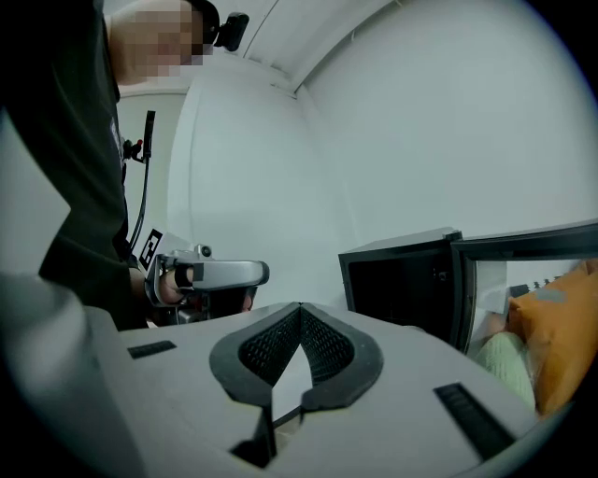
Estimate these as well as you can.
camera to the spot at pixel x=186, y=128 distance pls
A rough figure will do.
54 cm.
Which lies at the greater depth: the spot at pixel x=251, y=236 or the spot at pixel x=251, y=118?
The spot at pixel x=251, y=118.
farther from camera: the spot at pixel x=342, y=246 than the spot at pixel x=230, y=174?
Yes.
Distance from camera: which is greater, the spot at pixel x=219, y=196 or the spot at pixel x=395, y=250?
The spot at pixel x=219, y=196.
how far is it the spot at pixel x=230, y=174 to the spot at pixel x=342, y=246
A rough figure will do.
88 cm.
